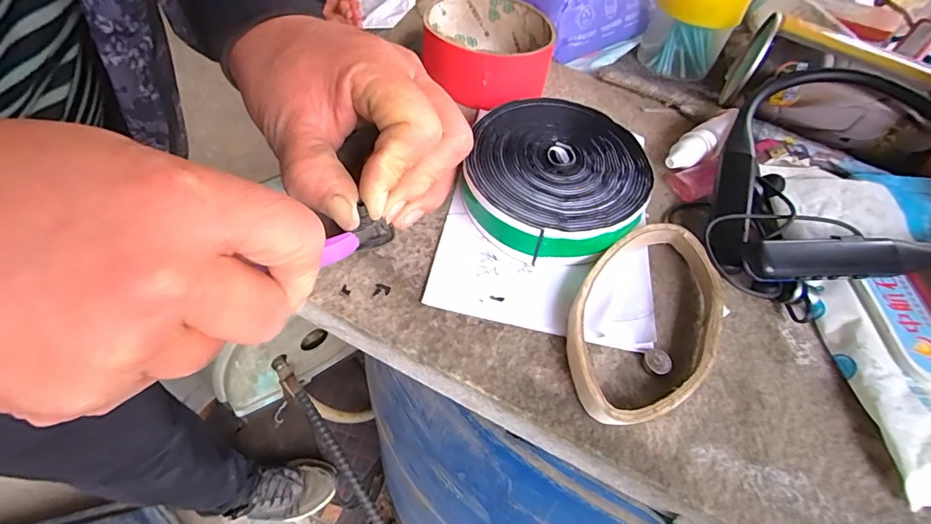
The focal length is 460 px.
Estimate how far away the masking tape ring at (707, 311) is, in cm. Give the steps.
Edges: (646, 225), (646, 421)
Actual size ≈ 8.8 cm
Apparent size = 421 - 225 = 196 px
Depth = focal length · actual size / apparent size = 460 · 8.8 / 196 = 20.7 cm
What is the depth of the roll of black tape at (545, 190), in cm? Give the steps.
Edges: (460, 181), (654, 180)
Actual size ≈ 10.2 cm
Apparent size = √((654 - 460)² + (181 - 180)²) = 194 px
Depth = focal length · actual size / apparent size = 460 · 10.2 / 194 = 24.2 cm
